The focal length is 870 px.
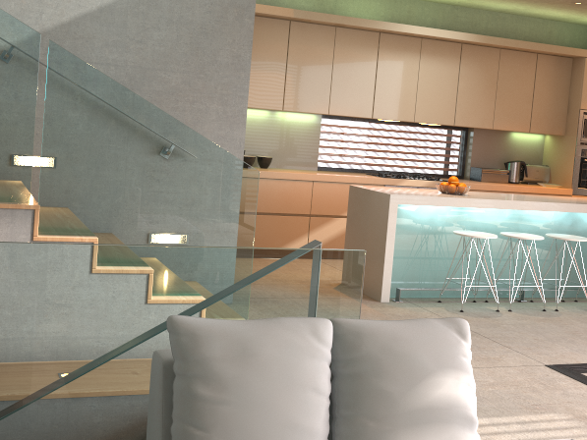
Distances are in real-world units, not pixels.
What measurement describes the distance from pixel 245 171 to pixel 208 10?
1715mm

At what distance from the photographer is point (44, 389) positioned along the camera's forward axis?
9.39ft

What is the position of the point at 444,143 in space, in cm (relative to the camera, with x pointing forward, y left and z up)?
(1046, -184, 93)

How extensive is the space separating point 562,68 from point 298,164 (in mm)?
3466

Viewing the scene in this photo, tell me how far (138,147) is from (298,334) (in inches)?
110

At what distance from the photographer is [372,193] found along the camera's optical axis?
7415mm

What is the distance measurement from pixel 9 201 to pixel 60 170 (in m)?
0.32

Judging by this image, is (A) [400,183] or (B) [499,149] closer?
(A) [400,183]

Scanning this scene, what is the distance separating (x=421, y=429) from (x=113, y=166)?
2953 mm

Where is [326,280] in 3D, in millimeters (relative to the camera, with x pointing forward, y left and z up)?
(3174, -122, -219)

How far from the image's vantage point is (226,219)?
17.2ft

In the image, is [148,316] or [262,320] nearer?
[262,320]

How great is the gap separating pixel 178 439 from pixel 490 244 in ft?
19.0

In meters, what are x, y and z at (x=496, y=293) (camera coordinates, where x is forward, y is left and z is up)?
(7.82, -1.83, -0.66)

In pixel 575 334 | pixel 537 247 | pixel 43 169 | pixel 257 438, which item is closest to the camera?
pixel 257 438

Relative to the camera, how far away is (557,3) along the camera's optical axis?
30.4 ft

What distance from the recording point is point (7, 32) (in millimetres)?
4653

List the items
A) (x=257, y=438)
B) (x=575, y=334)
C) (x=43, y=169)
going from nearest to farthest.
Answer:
(x=257, y=438)
(x=43, y=169)
(x=575, y=334)

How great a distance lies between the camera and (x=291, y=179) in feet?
29.4

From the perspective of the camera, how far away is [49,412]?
288cm

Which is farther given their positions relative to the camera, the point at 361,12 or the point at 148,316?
the point at 361,12

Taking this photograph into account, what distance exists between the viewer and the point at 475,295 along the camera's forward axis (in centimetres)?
753

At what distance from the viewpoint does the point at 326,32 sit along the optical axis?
9.13m
